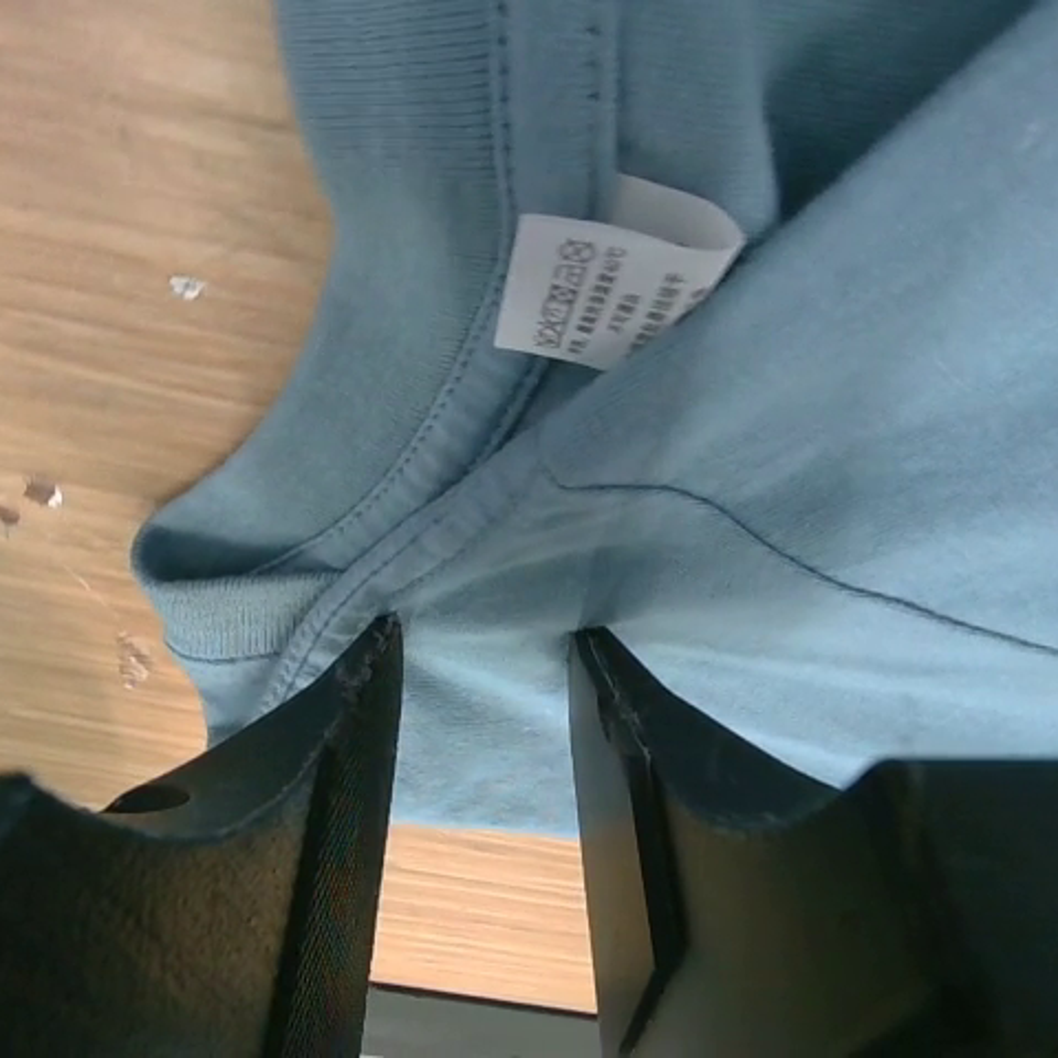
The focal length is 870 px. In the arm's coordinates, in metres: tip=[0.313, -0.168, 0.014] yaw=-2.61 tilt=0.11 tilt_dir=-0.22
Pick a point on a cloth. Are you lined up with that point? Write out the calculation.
Cloth: pixel (887, 508)
Where the gripper would land: (489, 639)
Offset right in the picture ≈ 0.057 m
Offset up in the picture ≈ 0.034 m
Picture right, in the arm's axes = (cos(yaw), sin(yaw)) = (cos(-2.61), sin(-2.61)) = (-0.862, -0.507)
Picture up, in the arm's axes = (-sin(yaw), cos(yaw)) = (0.507, -0.862)
Move = offset right · picture right + offset up · picture up = 0.057 · (-0.862, -0.507) + 0.034 · (0.507, -0.862) = (-0.032, -0.058) m
New position = tip + move = (0.313, -0.168) + (-0.032, -0.058) = (0.281, -0.226) m
Length of the move = √((-0.032)² + (-0.058)²) = 0.066 m
Lined up (within 0.02 m)? 0.066 ≥ 0.02, so no
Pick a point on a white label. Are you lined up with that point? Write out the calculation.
White label: pixel (598, 287)
Where the gripper would land: (489, 639)
Offset right in the picture ≈ 0.013 m
Offset up in the picture ≈ 0.068 m
Picture right, in the arm's axes = (cos(yaw), sin(yaw)) = (cos(-2.61), sin(-2.61)) = (-0.862, -0.507)
Picture up, in the arm's axes = (-sin(yaw), cos(yaw)) = (0.507, -0.862)
Move = offset right · picture right + offset up · picture up = 0.013 · (-0.862, -0.507) + 0.068 · (0.507, -0.862) = (0.023, -0.065) m
New position = tip + move = (0.313, -0.168) + (0.023, -0.065) = (0.336, -0.233) m
Length of the move = √(0.023² + (-0.065)²) = 0.069 m
Lined up (within 0.02 m)? 0.069 ≥ 0.02, so no
